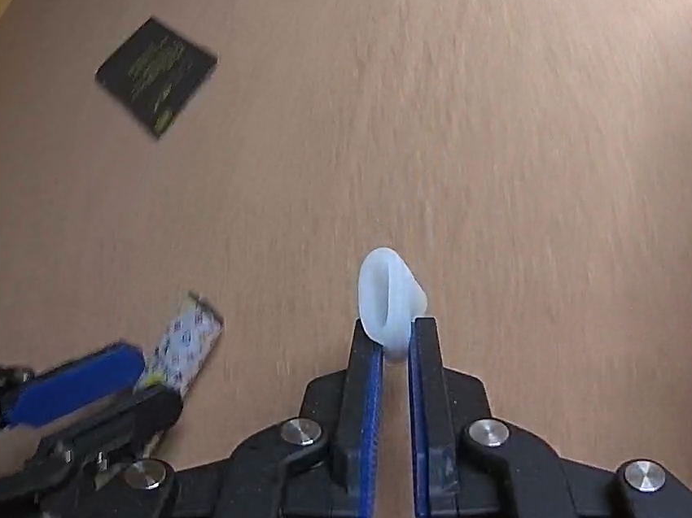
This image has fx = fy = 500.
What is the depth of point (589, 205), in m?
0.15
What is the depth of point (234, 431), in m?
0.16
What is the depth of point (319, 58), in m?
0.21
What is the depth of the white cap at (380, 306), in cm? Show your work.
True size ≈ 1.7 cm
Opposite edges: (360, 320), (418, 283)
Apparent size = sqrt((418 - 360)^2 + (320 - 283)^2) = 69 px
Depth = focal length * true size / apparent size = 500 * 1.7 / 69 = 12.3 cm
